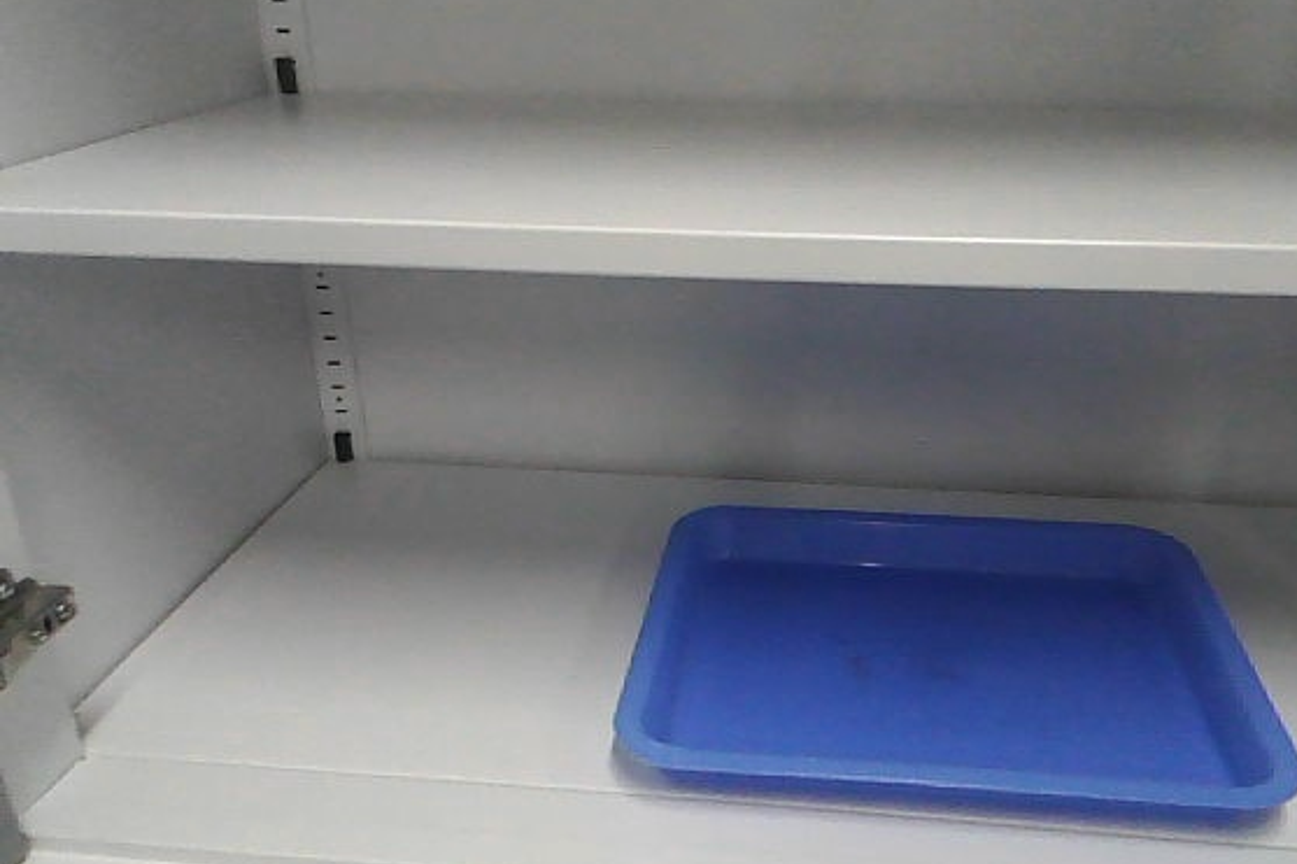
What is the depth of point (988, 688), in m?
0.643
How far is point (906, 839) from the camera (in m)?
0.539
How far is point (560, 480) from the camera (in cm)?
88.3
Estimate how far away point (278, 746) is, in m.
0.604
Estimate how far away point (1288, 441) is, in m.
0.858
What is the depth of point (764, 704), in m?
0.632
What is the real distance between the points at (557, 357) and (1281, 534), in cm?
55.1
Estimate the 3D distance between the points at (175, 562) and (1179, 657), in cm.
60.7
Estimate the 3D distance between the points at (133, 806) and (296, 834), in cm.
8.4
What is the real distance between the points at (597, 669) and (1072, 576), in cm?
31.8
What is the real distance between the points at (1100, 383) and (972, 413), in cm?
9.6
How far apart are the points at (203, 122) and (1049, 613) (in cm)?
60.0
